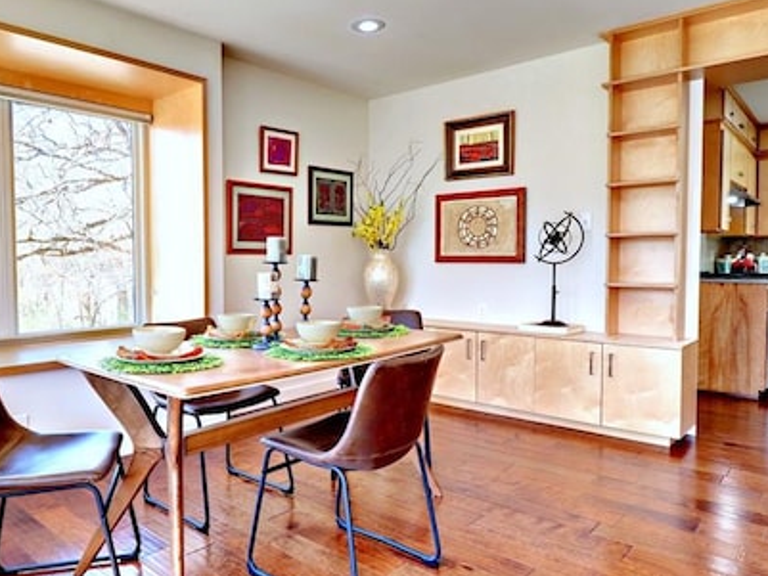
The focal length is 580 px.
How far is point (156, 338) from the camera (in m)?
1.937
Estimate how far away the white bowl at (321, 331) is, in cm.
213.1
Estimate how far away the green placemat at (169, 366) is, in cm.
180.6
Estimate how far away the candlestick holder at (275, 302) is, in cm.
230.6
